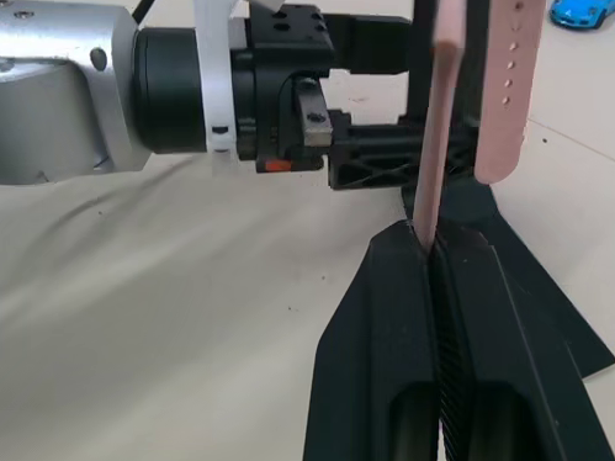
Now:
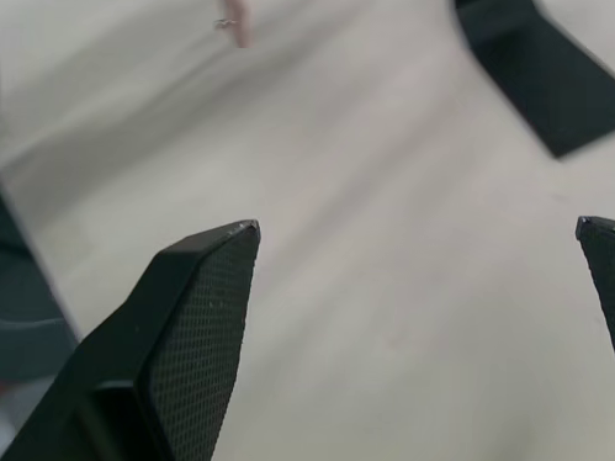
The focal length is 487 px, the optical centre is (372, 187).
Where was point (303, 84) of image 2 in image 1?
[218, 246]
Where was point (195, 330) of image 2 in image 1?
on the gripper
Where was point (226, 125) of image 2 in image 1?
[111, 285]
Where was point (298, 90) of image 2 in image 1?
[211, 253]
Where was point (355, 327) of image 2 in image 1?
out of view
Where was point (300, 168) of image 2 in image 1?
[193, 368]
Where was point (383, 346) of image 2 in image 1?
out of view
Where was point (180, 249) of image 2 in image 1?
on the gripper
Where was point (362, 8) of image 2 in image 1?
hidden
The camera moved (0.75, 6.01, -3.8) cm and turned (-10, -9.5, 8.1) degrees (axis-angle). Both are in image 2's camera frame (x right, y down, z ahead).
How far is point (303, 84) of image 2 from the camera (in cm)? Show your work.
In image 1: (218, 246)
Lens distortion: small
Corrected for the turn = (218, 246) rotated by (10, 9.5, -8.1) degrees = (307, 175)
Shift in y = 175 - 84 = 91 px
Pixels from centre = 175 - 187 = -12 px
Depth = (focal length · move down - pixels from centre · move ahead) / shift = (487 · 6.01 - (-12) · (-3.8)) / 91 = (2926.87 - 45.6) / 91 = 2881.27 / 91 = 31.7 cm
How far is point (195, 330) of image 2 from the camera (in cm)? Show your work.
In image 1: it moves with the camera, so can't triangulate
Depth by eye ≈ 6.9 cm
